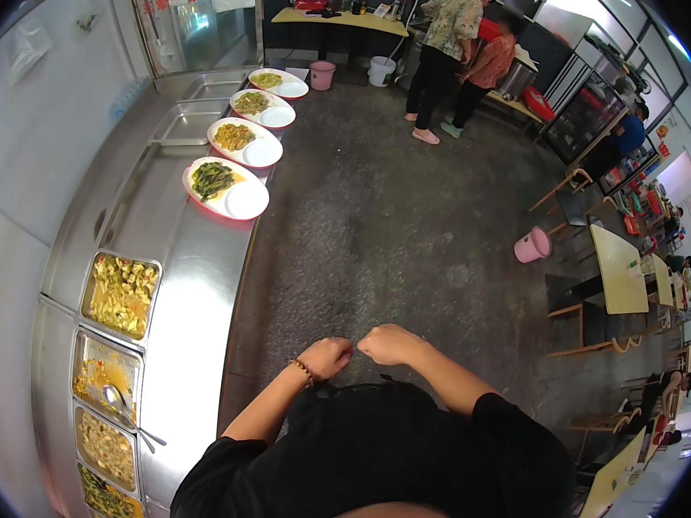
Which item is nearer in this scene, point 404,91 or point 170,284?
point 170,284

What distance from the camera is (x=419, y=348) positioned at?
0.453 metres

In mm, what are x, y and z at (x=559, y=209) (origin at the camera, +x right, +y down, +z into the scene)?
(1925, -447, 1772)

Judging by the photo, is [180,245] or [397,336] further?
[180,245]

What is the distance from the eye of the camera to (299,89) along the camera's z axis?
3.120 feet

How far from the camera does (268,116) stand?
0.879m

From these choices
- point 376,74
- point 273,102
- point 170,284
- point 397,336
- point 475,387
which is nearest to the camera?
point 475,387

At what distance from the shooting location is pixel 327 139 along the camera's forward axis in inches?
76.83

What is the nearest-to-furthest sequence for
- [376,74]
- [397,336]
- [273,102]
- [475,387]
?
[475,387], [397,336], [273,102], [376,74]

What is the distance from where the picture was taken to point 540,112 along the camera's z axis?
1.973 metres

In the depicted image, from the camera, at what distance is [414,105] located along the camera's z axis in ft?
6.478

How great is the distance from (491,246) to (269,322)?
1.685 meters

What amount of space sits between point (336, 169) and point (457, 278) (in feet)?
3.715

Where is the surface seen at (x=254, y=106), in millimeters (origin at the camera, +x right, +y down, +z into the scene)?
(-363, -620, 903)

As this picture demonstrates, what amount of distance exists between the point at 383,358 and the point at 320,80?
7.847ft

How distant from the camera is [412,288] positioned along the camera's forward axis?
5.288 ft

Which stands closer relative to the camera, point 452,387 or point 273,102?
point 452,387

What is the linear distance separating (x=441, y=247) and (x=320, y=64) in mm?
1946

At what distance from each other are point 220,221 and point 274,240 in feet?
2.743

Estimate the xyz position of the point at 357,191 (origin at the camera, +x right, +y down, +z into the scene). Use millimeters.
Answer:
(82, -469, 1798)

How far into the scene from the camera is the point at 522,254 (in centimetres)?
171.5

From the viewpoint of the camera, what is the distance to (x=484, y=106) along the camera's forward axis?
7.525ft

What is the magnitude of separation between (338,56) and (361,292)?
2.262 m
